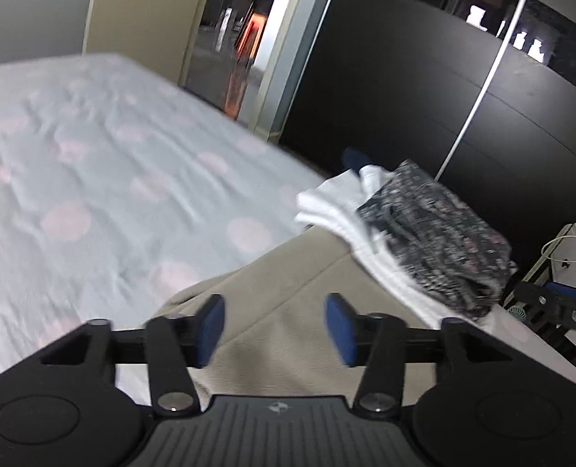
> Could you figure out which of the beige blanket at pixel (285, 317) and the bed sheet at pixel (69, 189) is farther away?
bed sheet
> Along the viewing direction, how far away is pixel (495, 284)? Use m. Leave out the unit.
0.372
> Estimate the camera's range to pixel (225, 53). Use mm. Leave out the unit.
3160
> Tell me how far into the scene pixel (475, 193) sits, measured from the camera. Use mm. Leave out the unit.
1347
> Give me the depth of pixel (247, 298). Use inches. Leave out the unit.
12.7
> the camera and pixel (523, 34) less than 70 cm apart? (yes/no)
no
